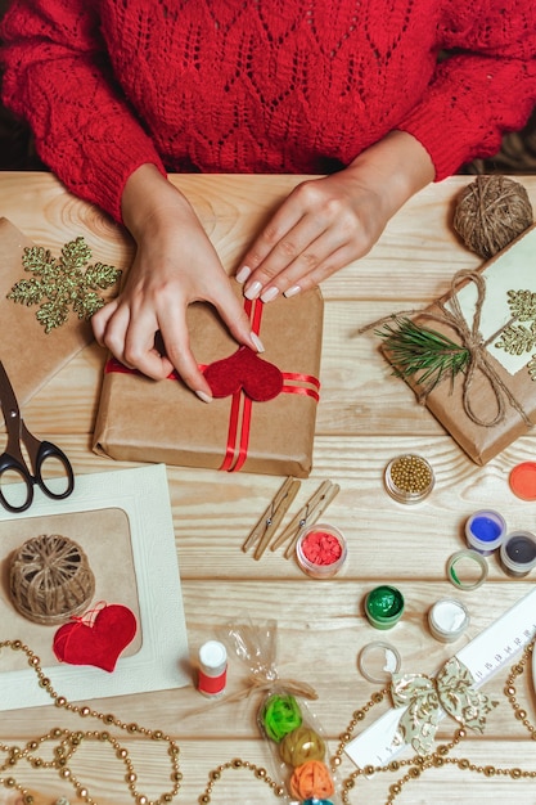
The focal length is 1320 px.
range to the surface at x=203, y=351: 1077 mm
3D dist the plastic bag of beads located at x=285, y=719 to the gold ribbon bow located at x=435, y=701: 112 mm
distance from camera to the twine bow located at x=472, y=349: 1069 mm
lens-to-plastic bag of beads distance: 966 mm
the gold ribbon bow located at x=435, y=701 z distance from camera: 980 mm
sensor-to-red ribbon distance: 1059 mm
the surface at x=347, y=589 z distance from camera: 1023 mm
